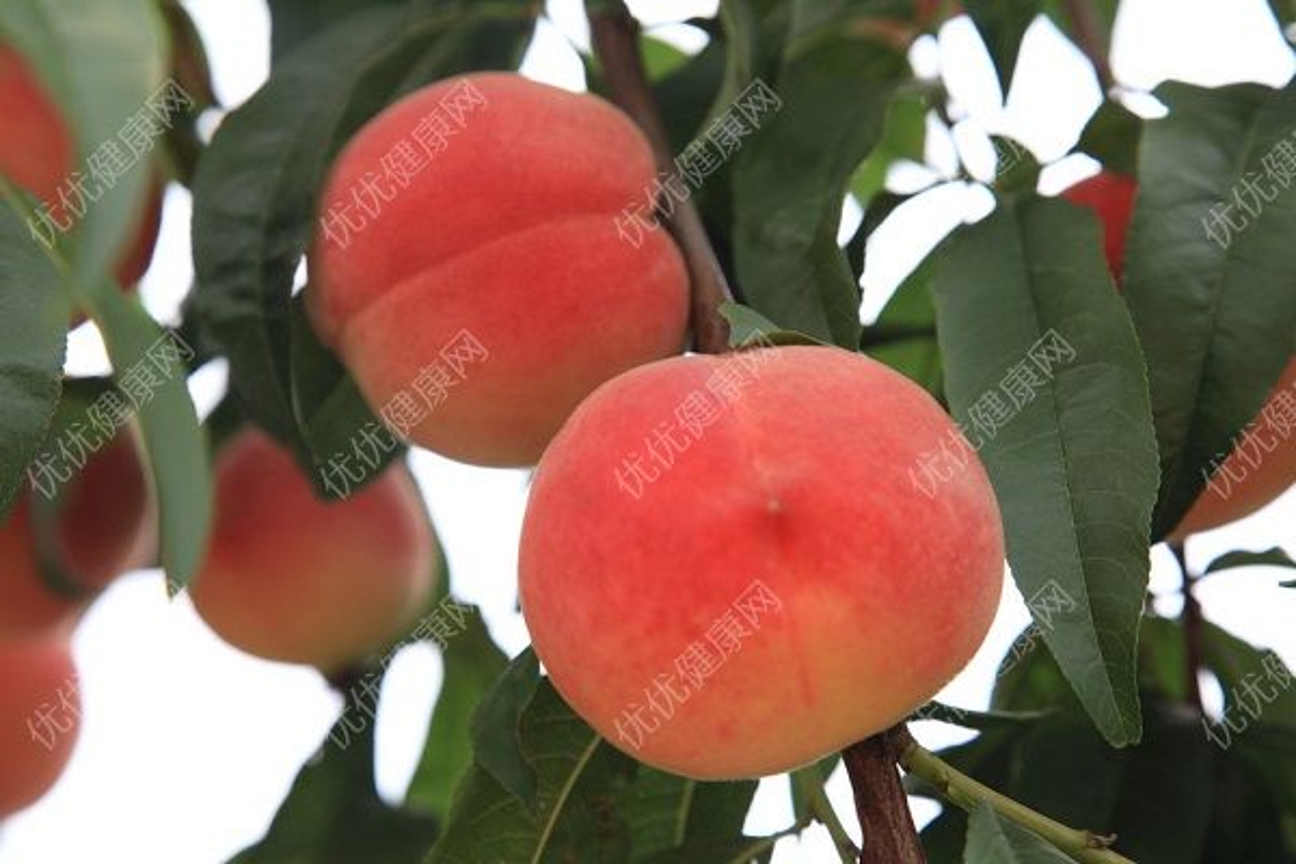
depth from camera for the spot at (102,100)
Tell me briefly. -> The depth is 42.1cm.
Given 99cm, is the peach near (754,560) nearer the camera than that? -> yes
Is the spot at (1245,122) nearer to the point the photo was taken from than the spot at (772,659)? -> no
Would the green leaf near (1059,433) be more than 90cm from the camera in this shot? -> no
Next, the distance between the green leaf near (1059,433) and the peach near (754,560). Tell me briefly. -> My estimate is 8.1cm.
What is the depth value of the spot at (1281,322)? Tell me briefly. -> The depth is 54.3cm.
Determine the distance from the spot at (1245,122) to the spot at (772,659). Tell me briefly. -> I get 18.3cm.
